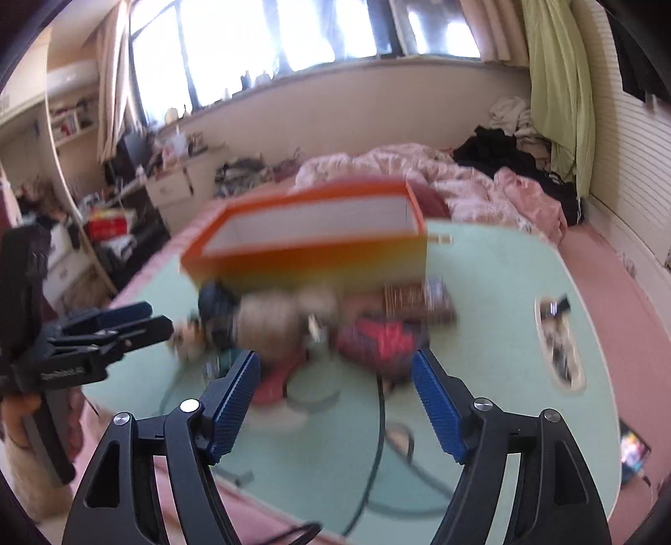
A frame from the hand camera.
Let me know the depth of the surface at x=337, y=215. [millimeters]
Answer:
318
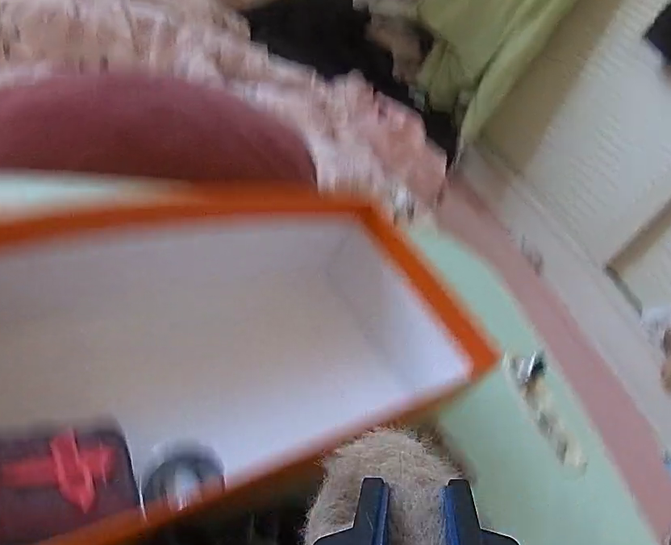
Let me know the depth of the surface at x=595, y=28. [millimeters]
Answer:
937
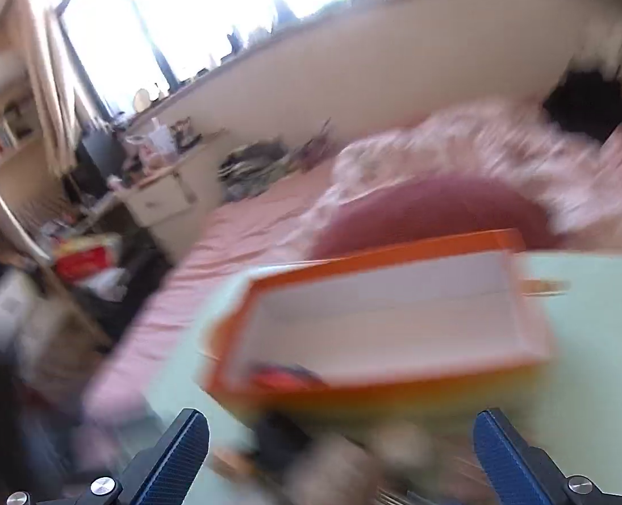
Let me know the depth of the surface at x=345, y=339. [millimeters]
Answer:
312
